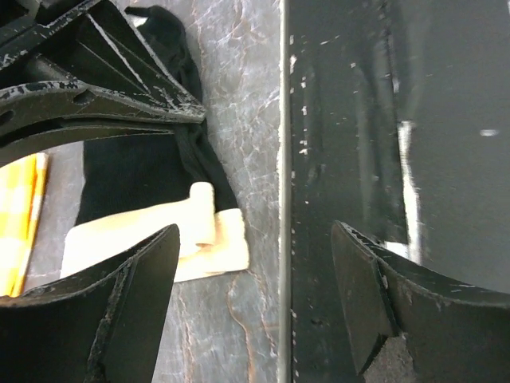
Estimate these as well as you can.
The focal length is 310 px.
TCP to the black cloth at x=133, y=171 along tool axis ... 7 centimeters
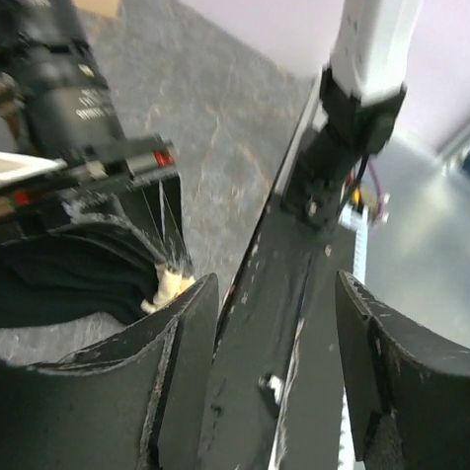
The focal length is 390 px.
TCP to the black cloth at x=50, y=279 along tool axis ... 5 centimeters
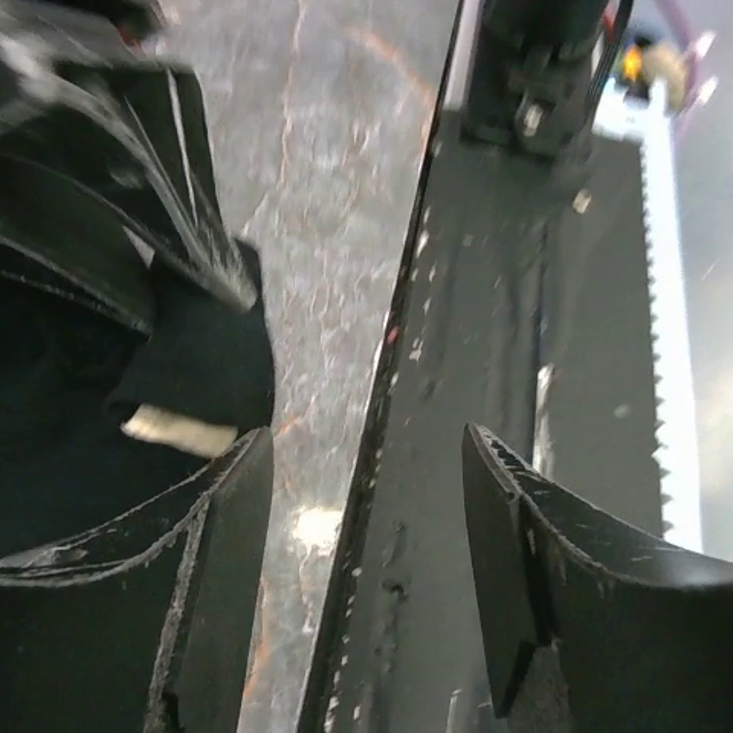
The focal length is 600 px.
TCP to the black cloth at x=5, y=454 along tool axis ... 2 centimeters
